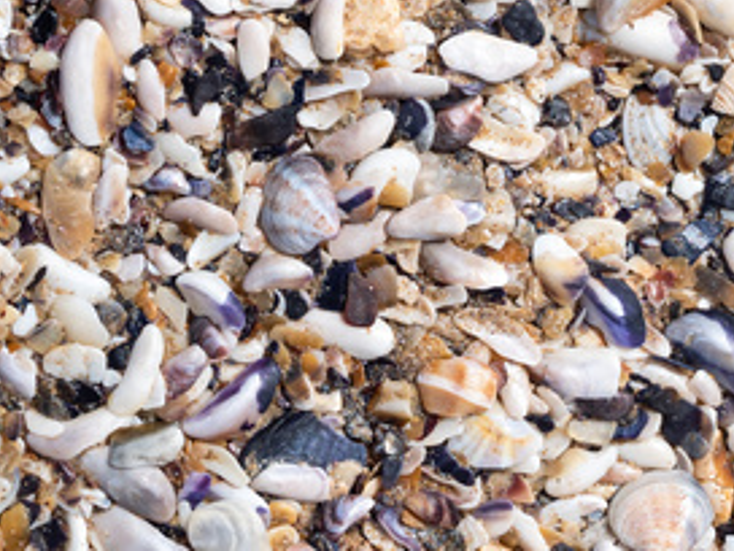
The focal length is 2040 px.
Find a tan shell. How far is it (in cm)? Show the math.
Pixel: (68, 201)
Opposite edges: (66, 257), (71, 152)
Apparent span = √((71 − 66)² + (257 − 152)²) = 105 px
Physical span ≈ 2.4 cm
Distance from the camera = focal length × physical span / apparent span = 2040 × 2.4 / 105 = 46.6 cm
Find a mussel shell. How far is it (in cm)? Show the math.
Pixel: (300, 444)
Opposite edges: (244, 447), (362, 447)
Apparent span = 362 − 244 = 118 px
Physical span ≈ 2.8 cm
Distance from the camera = focal length × physical span / apparent span = 2040 × 2.8 / 118 = 48.4 cm
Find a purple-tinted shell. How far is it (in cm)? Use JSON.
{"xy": [729, 352], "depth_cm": 49.6}
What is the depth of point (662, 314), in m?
0.50
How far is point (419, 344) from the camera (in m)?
0.48
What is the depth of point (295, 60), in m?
0.48
